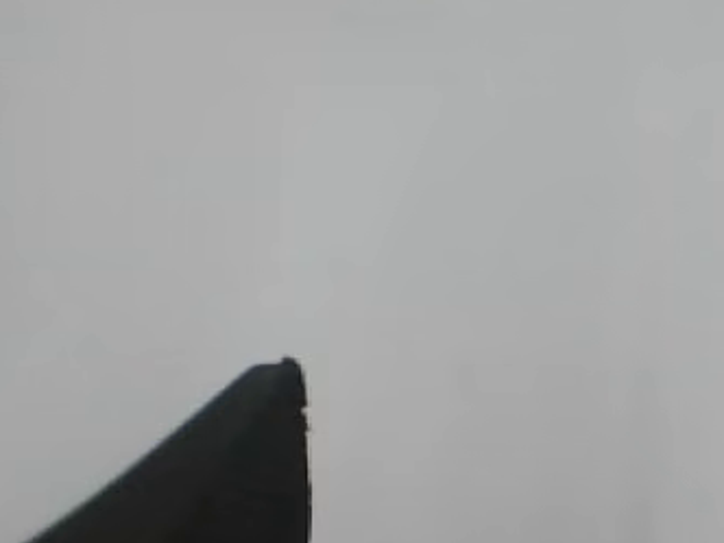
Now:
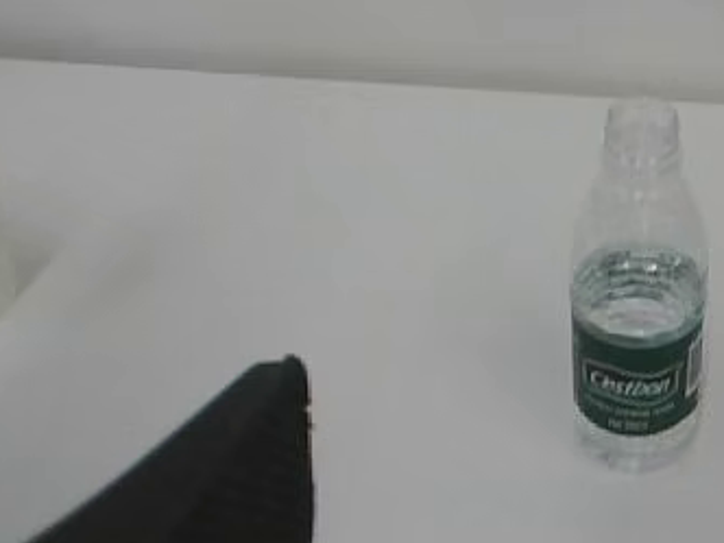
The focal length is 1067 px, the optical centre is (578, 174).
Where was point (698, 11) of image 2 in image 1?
out of view
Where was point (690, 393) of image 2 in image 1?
out of view
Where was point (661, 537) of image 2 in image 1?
[416, 39]
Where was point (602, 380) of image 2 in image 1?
out of view
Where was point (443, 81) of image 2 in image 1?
out of view
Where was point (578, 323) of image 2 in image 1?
out of view
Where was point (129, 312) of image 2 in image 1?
out of view
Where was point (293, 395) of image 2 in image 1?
on the gripper
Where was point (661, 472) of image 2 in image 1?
out of view
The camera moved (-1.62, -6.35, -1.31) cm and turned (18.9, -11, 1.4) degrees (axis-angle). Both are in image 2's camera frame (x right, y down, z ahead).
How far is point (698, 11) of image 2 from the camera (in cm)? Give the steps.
Same point in image 1: out of view, so can't triangulate
Estimated depth ≈ 73.1 cm
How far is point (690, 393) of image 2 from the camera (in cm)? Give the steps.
Same point in image 1: out of view, so can't triangulate
Estimated depth ≈ 48.3 cm
